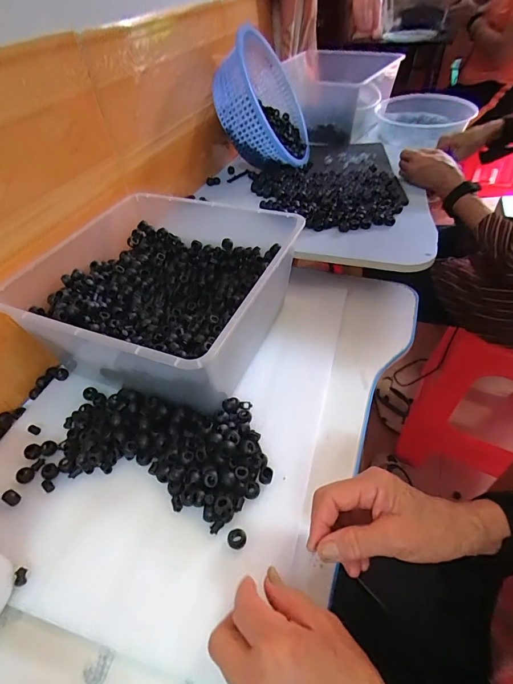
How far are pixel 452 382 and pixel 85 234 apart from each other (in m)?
0.867

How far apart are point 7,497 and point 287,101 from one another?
3.296 ft

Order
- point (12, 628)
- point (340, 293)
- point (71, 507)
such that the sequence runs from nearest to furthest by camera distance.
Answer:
point (12, 628) < point (71, 507) < point (340, 293)

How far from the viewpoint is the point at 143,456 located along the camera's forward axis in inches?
16.56

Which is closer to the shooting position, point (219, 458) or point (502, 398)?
point (219, 458)

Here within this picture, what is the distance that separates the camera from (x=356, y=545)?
11.34 inches

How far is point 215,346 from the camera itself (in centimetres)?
34.9

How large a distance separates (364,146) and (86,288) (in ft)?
2.561

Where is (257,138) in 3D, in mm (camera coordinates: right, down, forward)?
(2, -419, 764)

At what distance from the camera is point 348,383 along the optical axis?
0.501 meters

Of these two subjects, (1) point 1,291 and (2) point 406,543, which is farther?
(1) point 1,291

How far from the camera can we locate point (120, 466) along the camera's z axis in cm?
42.0

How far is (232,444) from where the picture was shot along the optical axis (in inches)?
15.55

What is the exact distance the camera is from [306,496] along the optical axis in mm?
396

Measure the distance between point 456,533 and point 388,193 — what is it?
60.8 cm

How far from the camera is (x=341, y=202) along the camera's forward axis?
0.689 meters

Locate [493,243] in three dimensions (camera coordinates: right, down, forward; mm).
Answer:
(423, -176, 660)

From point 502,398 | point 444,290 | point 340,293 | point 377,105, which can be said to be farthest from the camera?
point 502,398

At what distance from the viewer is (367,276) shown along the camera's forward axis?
2.109 ft

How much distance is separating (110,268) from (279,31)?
971 mm

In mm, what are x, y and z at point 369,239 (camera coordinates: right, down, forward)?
(187, -170, 616)

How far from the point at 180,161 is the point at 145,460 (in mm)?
799
